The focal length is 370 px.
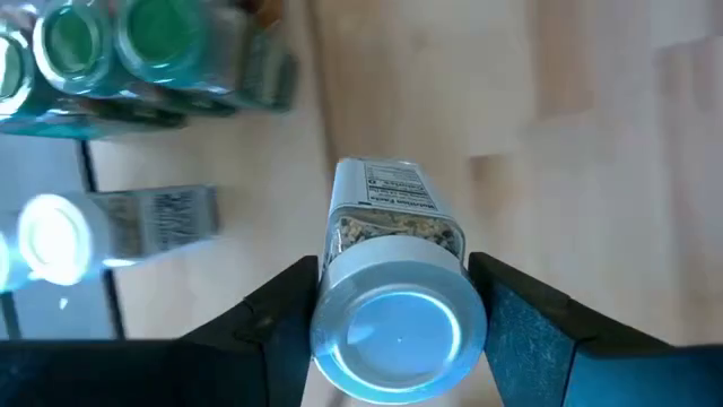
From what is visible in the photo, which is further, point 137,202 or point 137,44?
point 137,202

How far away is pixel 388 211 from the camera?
10.6 cm

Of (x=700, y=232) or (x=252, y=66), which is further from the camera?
(x=700, y=232)

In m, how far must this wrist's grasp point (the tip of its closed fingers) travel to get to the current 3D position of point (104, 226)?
0.159

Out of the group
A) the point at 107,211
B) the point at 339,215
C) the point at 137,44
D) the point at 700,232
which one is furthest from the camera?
the point at 700,232

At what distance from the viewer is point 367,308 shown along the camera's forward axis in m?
0.084

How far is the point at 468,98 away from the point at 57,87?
0.252m

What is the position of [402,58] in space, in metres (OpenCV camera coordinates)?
(0.030, -0.115, 0.283)

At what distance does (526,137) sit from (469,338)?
222mm

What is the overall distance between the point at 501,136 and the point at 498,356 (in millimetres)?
220

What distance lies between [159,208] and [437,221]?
187mm

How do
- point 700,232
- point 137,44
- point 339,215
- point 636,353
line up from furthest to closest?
point 700,232, point 137,44, point 339,215, point 636,353

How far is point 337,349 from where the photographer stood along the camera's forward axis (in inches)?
3.35

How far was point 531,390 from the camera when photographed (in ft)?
0.233

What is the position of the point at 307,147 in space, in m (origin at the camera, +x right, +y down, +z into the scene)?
(-0.040, -0.042, 0.260)

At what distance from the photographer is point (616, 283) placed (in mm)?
265

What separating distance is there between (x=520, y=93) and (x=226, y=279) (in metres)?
0.262

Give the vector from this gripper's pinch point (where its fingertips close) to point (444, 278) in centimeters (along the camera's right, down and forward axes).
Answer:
(0.8, -0.3, -2.7)

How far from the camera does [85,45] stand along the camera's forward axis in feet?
0.547

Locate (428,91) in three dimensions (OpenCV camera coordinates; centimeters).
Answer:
(5.0, -8.9, 28.1)

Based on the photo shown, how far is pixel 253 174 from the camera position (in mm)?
270

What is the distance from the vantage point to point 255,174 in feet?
0.887

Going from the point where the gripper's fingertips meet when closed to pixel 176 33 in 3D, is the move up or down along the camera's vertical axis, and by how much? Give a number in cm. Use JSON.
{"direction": "up", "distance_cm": 9.5}

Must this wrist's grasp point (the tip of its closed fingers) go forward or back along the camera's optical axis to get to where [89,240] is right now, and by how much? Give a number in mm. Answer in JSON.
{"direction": "forward", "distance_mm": 66}

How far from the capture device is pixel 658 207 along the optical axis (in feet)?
0.834

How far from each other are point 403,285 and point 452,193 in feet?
0.698

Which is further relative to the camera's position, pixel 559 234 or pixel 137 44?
pixel 559 234
